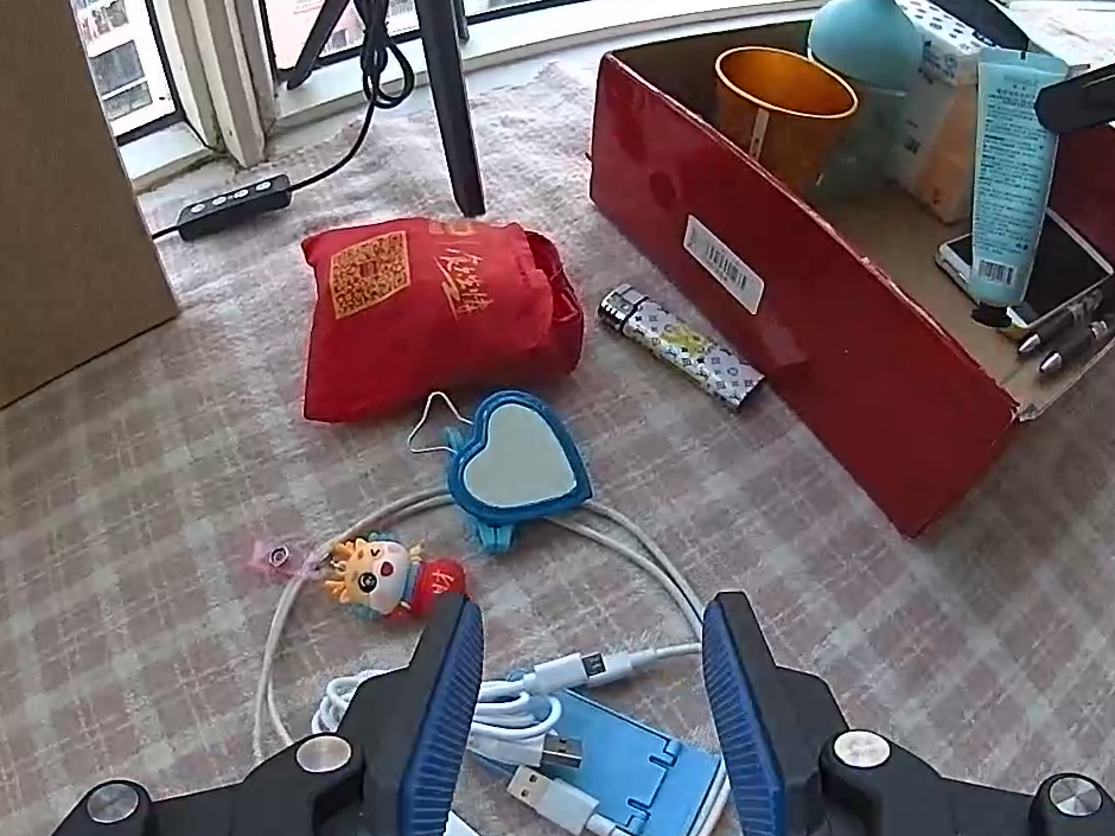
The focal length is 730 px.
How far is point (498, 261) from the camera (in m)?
0.30
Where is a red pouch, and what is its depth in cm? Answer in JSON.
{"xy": [428, 306], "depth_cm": 28.1}
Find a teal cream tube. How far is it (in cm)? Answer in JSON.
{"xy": [1010, 176], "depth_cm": 23.6}
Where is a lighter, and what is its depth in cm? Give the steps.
Location: (683, 350)
Edge pixels: (604, 295), (751, 394)
Span in the image = √((751 − 604)² + (394 − 295)²) = 177 px
Real span ≈ 8.2 cm
Depth = focal length × real span ÷ span in the image = 730 × 8.2 ÷ 177 = 33.8 cm
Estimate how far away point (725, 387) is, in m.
0.31
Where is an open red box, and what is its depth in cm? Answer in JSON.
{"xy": [796, 318], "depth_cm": 28.3}
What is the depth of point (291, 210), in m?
0.38
